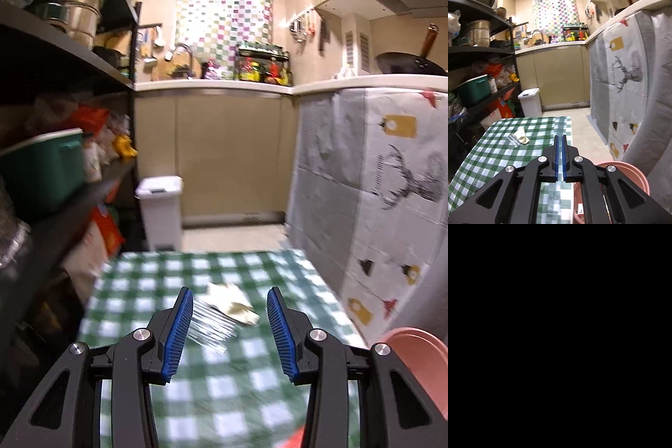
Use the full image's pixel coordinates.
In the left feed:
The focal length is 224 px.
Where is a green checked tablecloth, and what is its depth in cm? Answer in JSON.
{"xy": [144, 290], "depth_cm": 40.7}
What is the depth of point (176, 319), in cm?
8.6
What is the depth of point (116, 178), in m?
0.655
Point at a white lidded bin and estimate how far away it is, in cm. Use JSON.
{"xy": [160, 210], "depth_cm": 91.6}
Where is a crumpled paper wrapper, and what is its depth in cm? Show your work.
Pixel: (234, 303)
Endpoints: (207, 285), (259, 317)
Size in pixels = sqrt((259 - 207)^2 + (317 - 285)^2) = 61 px
Actual size ≈ 10.9 cm
Distance = focal length * actual size / size in pixels = 224 * 10.9 / 61 = 40.0 cm
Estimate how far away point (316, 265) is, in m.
0.945
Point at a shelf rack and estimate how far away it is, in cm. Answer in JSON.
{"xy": [50, 232], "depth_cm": 28.8}
